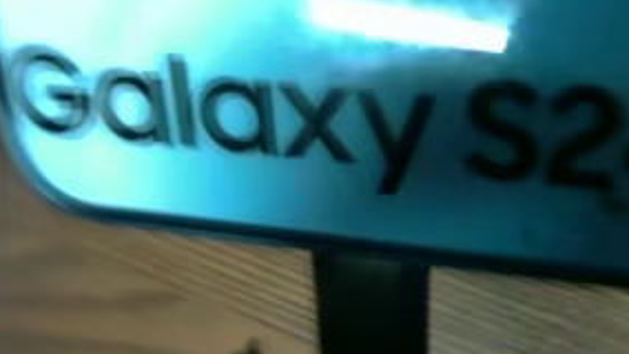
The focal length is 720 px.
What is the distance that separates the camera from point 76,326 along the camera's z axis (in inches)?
10.77

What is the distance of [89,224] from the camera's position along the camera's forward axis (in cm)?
26.9

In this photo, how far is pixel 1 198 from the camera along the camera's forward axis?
0.28 m

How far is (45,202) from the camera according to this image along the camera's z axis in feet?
0.91

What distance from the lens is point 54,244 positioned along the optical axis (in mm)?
275

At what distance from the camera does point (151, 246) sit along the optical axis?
0.26 metres

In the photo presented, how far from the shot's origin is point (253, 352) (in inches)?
9.66
